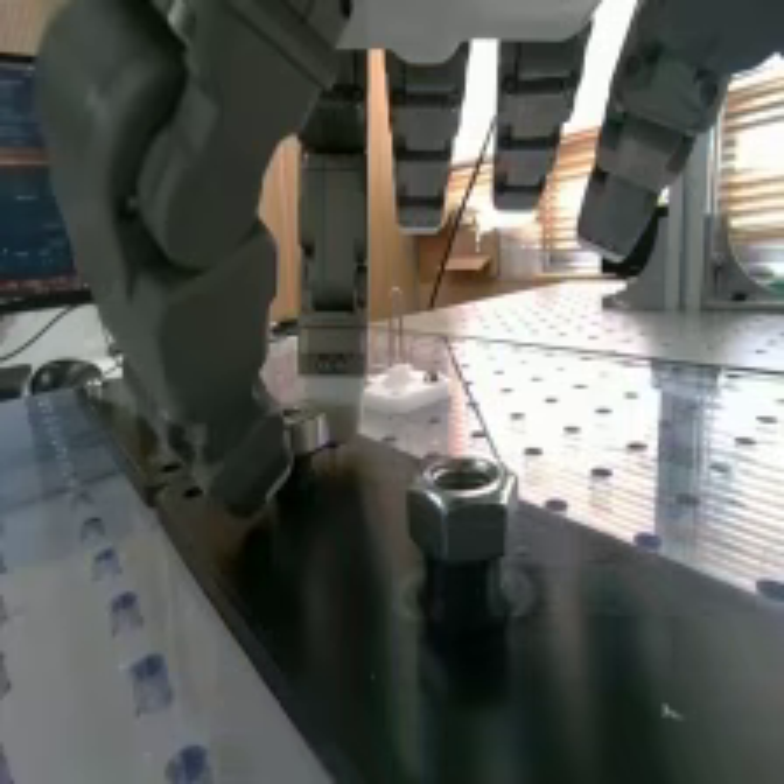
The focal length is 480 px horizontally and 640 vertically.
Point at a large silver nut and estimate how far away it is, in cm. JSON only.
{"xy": [460, 509], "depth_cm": 8.1}
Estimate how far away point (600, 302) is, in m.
0.495
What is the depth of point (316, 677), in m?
0.077
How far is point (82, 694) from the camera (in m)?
0.088
